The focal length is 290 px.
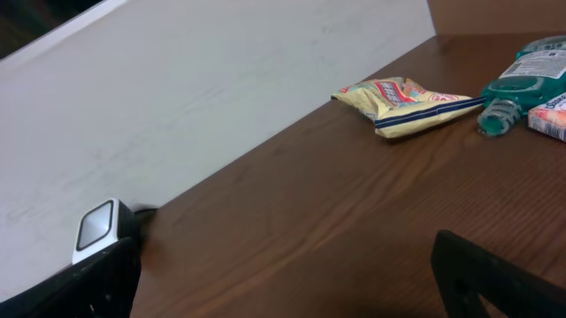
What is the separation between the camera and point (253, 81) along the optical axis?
590 mm

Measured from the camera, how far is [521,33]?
0.495m

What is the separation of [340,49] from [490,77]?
28.7 cm

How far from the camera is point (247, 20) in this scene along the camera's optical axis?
54.7 cm

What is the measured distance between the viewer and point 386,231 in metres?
0.302

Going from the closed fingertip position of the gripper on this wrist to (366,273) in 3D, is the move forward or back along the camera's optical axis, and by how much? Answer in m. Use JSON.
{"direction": "forward", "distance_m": 0.179}

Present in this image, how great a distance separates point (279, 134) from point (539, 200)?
0.459 metres

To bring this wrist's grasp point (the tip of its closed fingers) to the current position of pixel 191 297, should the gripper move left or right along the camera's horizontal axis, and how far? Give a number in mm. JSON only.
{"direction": "left", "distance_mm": 112}

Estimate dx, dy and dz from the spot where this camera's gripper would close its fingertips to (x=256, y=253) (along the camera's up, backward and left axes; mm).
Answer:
(-88, -272, 30)

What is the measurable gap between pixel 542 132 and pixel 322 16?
429 millimetres

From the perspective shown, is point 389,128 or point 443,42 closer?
point 389,128

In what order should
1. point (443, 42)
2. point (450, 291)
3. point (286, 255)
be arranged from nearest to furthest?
point (450, 291) → point (286, 255) → point (443, 42)

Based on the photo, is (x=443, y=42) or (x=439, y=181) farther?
(x=443, y=42)

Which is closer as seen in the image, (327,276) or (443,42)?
(327,276)

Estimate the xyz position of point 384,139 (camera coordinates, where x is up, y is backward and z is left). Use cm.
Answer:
(2.9, -43.8, -15.9)

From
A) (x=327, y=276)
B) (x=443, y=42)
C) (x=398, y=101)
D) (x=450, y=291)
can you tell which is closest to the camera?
(x=450, y=291)

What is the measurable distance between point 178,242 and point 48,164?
307 millimetres

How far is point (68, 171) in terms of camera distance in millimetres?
555

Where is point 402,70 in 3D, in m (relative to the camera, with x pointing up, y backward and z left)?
(0.185, -0.601, -0.258)

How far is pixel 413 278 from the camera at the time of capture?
0.817 ft

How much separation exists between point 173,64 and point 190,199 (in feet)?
0.878

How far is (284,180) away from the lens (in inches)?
18.79

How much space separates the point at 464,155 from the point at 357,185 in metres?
0.129

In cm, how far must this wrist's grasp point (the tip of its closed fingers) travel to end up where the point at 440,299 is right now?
19.8

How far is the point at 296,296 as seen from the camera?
29.0cm

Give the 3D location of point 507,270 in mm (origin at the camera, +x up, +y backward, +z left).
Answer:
(-26, -66, -53)

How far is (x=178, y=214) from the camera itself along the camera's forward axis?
560 mm
